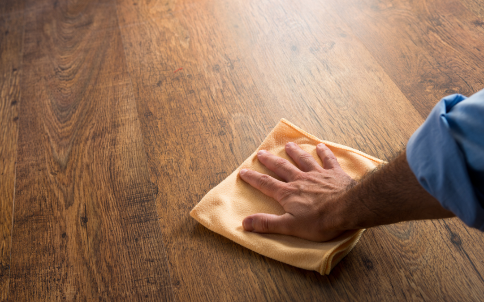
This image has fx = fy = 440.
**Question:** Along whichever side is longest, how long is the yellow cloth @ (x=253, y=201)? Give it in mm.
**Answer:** 290 millimeters

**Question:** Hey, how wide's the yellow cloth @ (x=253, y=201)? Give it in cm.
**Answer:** 19.1 centimeters

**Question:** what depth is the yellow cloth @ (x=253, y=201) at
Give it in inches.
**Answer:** 26.2 inches

